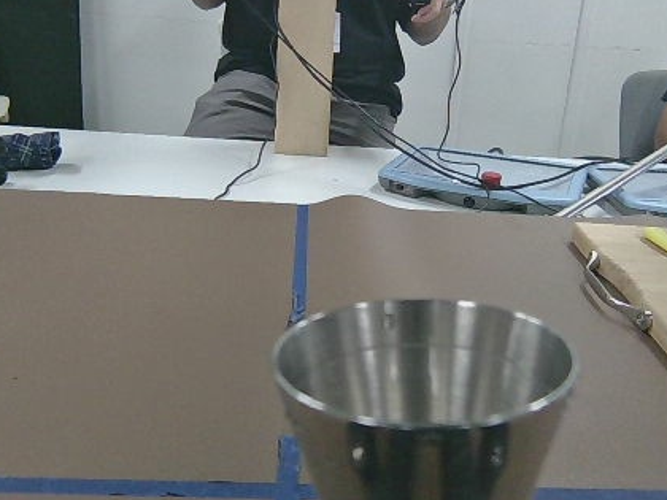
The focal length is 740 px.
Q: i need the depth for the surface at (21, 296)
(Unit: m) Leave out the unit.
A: 0.5
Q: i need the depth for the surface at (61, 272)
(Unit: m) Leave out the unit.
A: 0.5
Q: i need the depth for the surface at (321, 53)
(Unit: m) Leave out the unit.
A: 1.2
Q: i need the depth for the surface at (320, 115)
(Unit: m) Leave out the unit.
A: 1.3
